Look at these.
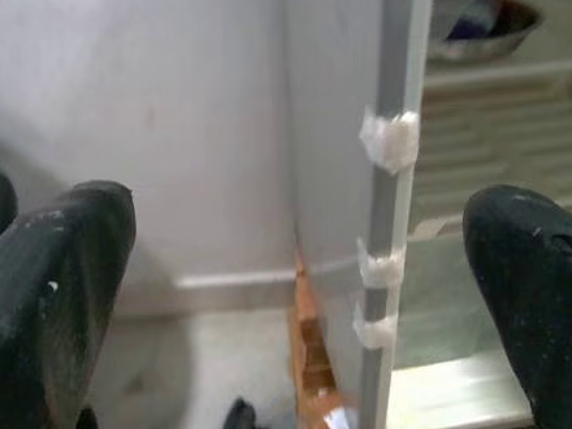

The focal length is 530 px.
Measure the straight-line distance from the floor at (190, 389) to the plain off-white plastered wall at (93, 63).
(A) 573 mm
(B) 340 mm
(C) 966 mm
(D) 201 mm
A

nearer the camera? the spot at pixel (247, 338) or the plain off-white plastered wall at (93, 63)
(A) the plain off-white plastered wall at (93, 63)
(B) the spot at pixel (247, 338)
A

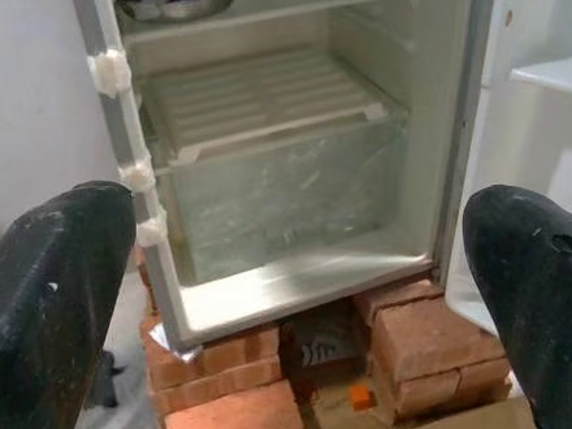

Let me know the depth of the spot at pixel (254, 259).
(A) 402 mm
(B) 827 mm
B

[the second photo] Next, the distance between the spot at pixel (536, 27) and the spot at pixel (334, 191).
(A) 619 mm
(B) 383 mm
B

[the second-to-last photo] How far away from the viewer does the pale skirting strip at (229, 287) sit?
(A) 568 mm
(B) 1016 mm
B

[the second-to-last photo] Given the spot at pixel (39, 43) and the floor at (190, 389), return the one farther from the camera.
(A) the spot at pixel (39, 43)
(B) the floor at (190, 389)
B

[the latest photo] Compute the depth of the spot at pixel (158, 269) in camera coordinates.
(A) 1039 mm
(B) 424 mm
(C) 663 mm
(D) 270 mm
C

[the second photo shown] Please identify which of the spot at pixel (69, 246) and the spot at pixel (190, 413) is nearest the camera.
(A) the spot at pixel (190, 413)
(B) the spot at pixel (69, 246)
B

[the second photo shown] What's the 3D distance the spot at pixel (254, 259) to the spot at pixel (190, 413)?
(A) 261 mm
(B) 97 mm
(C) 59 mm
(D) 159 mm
A

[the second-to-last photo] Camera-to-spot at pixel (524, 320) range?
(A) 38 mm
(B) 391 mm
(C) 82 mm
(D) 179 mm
C

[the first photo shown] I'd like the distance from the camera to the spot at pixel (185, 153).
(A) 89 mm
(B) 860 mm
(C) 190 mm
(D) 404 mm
B

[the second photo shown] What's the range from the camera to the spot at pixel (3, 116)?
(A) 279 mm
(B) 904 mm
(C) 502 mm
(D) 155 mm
B

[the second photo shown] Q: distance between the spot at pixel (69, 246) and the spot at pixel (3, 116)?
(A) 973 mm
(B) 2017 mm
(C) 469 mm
A

